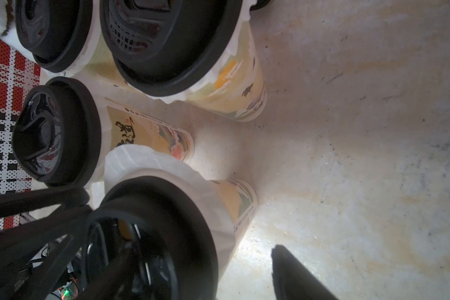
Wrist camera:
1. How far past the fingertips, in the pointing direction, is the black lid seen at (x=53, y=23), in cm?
10.6
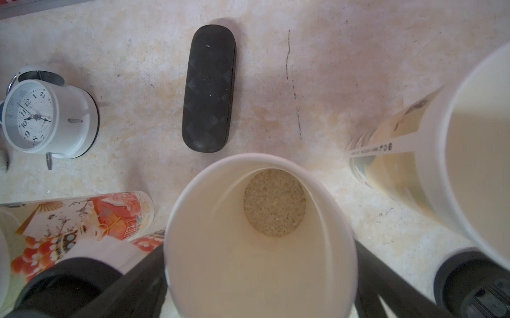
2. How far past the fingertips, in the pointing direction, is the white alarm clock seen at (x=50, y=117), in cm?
19.8
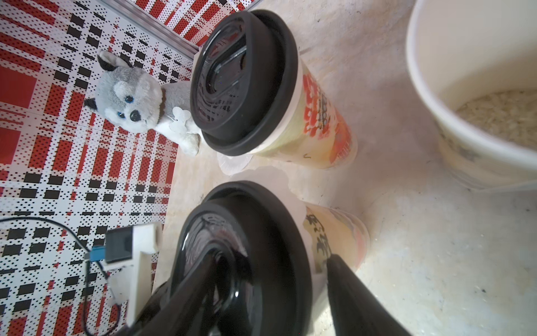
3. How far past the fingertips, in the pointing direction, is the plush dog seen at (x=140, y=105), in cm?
30.7
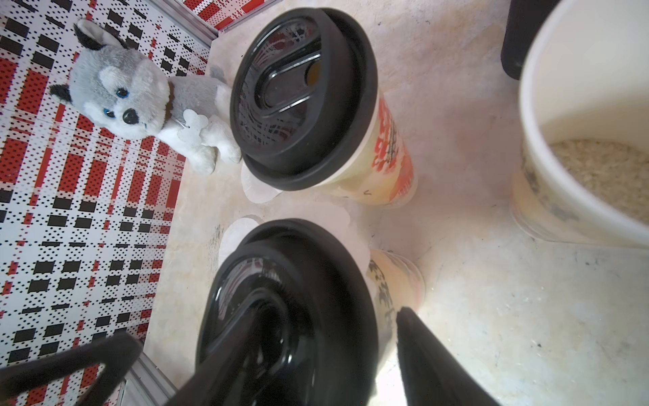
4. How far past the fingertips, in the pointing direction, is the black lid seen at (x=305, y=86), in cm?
4.9
